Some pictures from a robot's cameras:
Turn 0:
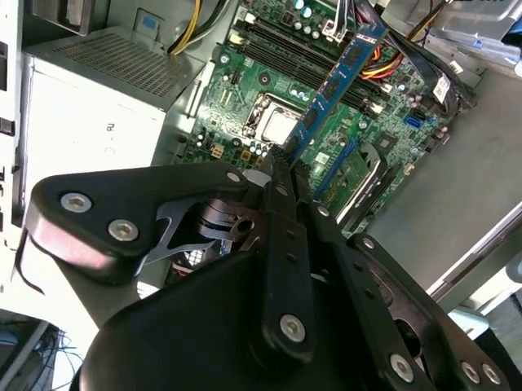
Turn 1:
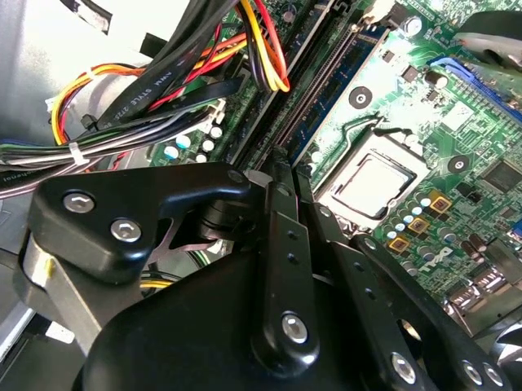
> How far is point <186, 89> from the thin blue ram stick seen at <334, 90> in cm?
7.1cm
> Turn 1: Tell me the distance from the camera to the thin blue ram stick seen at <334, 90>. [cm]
15.6cm
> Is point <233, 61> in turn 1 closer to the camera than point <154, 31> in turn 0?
yes
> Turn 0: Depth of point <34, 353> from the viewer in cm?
188.8cm
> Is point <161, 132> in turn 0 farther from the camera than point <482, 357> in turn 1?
yes
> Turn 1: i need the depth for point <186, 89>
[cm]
12.9cm
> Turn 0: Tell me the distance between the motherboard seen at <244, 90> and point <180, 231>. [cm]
24.8cm
